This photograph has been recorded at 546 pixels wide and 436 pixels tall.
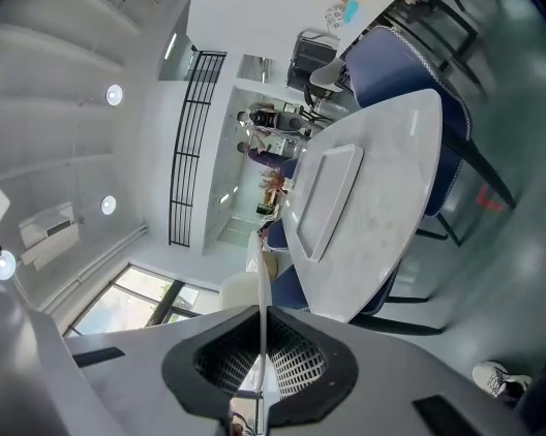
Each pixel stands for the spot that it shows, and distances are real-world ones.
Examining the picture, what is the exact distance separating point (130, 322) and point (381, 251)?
485.5 cm

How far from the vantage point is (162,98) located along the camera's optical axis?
321.7cm

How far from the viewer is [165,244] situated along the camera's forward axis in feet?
15.98

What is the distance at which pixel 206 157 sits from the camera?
13.417ft

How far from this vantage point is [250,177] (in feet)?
20.29

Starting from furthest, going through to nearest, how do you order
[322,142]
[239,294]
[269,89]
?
[269,89] > [322,142] > [239,294]

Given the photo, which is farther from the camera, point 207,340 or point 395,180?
point 395,180

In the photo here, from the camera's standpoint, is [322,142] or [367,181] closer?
[367,181]

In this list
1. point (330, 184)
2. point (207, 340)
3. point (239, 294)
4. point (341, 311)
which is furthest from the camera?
point (330, 184)

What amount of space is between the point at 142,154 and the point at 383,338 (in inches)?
224.80

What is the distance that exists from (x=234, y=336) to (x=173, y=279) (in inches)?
212.17

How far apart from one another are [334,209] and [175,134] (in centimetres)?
492.0

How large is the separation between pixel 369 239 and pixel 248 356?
1.035ft

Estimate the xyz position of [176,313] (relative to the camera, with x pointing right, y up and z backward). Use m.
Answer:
(-2.527, -2.479, -3.229)

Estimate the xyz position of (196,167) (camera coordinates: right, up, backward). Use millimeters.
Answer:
(-2180, 1485, -4174)

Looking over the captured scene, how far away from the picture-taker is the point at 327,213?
50.6 centimetres

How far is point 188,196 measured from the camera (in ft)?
14.73

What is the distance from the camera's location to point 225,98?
3.50 meters

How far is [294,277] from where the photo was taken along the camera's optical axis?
28.10 inches

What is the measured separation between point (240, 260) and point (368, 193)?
18.171ft

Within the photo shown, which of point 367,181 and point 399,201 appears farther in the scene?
point 367,181

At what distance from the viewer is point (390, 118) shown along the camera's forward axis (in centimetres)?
29.8

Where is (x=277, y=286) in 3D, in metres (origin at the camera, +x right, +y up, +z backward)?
(0.024, -0.321, -0.689)
